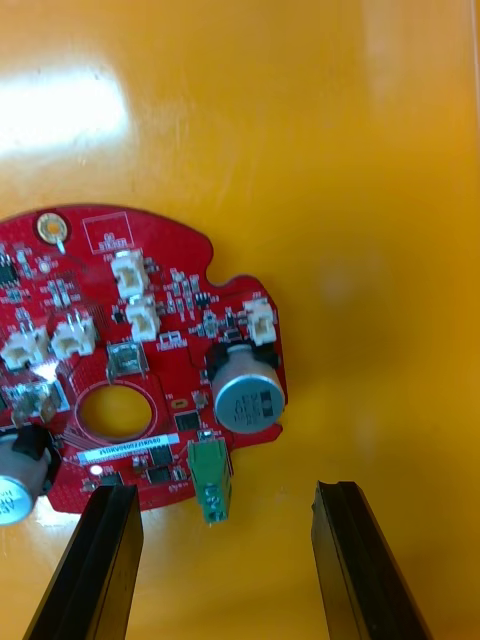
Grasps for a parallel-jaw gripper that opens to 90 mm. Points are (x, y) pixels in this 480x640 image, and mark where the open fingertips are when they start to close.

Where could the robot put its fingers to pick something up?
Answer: [[157, 488], [266, 454]]

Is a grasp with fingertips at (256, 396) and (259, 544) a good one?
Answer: No

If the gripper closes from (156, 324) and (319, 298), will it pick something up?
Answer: No

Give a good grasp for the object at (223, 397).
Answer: [[160, 363], [316, 348]]

